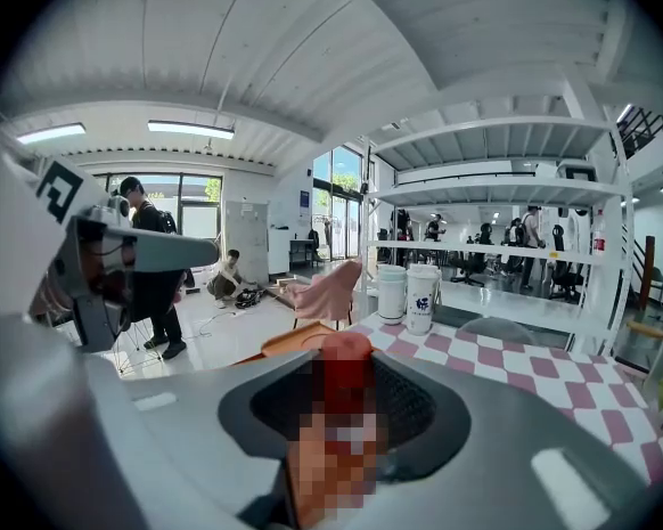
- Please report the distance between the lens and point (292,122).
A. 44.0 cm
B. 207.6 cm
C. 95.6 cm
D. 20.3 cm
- B
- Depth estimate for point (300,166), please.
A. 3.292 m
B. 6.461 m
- A
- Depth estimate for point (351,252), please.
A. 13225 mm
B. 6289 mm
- B
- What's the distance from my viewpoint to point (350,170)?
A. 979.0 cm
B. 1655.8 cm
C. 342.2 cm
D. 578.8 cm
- D
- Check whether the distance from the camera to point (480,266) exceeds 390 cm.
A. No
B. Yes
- A
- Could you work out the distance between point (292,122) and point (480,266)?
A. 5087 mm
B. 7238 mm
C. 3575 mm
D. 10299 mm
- C
